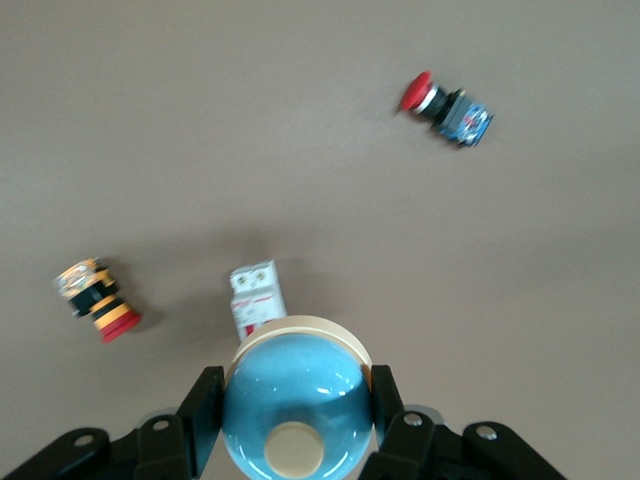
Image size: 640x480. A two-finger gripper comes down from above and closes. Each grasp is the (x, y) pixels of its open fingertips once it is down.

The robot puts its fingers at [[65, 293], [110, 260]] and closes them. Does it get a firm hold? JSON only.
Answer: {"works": true}

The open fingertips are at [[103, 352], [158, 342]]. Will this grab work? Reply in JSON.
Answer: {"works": false, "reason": "misses"}

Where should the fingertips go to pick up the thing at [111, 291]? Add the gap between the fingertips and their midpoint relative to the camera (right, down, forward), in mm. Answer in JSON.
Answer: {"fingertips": [[73, 260], [129, 333]], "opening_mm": 88, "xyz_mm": [-214, 54, 374]}

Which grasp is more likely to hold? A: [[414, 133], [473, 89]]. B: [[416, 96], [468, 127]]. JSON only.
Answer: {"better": "A", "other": "too_narrow"}

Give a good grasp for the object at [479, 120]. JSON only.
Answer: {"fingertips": [[427, 139], [458, 83]]}

